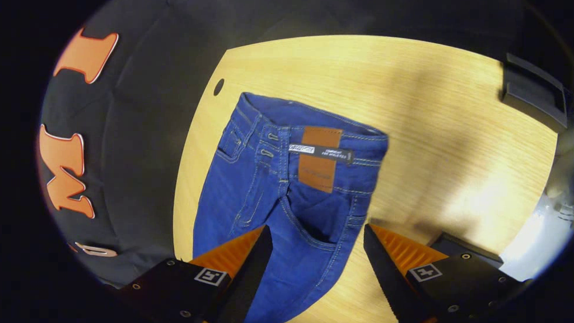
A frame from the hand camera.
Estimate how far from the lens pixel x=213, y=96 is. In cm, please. Estimated at 51.3 centimeters.
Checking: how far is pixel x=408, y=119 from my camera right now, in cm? Its depth is about 15.6 centimeters.
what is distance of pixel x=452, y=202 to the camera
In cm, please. That's 11.7 centimeters.
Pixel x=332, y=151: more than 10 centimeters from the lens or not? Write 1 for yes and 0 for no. 1
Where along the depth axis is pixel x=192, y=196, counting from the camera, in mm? Close to 512 millimeters.
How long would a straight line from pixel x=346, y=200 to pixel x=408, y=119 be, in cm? 11.6 centimeters
